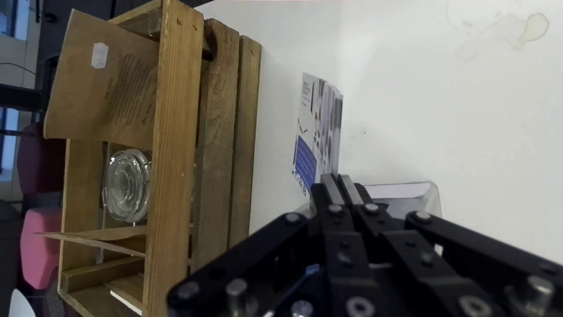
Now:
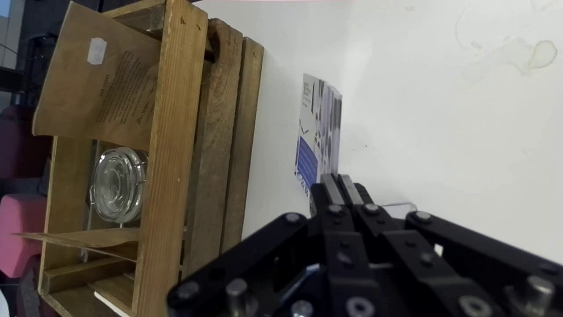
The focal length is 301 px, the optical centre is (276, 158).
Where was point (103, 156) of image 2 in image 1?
[113, 158]
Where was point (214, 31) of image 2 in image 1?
[211, 30]
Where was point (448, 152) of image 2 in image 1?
[445, 132]
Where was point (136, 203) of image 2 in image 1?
[145, 202]
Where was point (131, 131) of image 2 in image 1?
[137, 132]
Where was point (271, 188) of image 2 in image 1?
[274, 182]
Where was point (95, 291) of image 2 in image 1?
[111, 290]
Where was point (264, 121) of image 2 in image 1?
[265, 117]
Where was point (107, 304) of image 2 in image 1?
[123, 301]
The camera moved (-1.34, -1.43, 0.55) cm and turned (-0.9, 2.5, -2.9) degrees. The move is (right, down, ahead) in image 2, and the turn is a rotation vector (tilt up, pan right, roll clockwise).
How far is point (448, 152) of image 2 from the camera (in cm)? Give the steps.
Same point in image 1: (445, 132)
Lens distortion: small
Without the rotation = (445, 132) rotated by (0.9, -2.5, 2.9) degrees = (430, 136)
Shift in x = 430 - 448 = -18 px
Pixels from centre = 430 - 276 = 154 px
Depth = (focal length * move right - pixels from centre * move ahead) / shift = (301 * (-1.34) - 154 * 0.55) / (-18) = (-403.34 - 84.7) / (-18) = -488.04 / (-18) = 27.1 cm
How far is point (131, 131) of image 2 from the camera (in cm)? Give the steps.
Same point in image 1: (137, 132)
Lens distortion: small
Without the rotation = (137, 132) rotated by (0.9, -2.5, 2.9) degrees = (122, 119)
Shift in y = 119 - 131 = -12 px
Pixels from centre = 119 - 158 = -39 px
Depth = (focal length * move down - pixels from centre * move ahead) / shift = (301 * (-1.43) - (-39) * 0.55) / (-12) = (-430.43 - (-21.45)) / (-12) = -408.98 / (-12) = 34.1 cm
